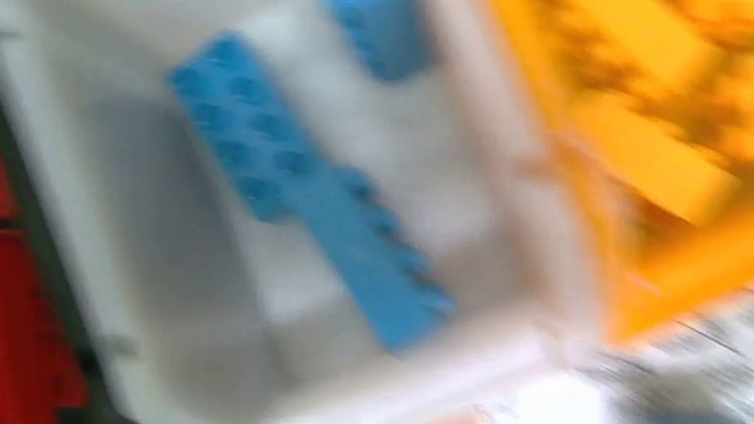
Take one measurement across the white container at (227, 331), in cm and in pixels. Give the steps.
Actual span ≈ 11.8 cm
Edge pixels: (55, 236), (495, 55)
Span in pixels = √((495 - 55)² + (236 - 55)²) = 476 px
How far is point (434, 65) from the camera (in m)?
0.207
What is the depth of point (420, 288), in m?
0.175
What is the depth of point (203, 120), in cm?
19.3
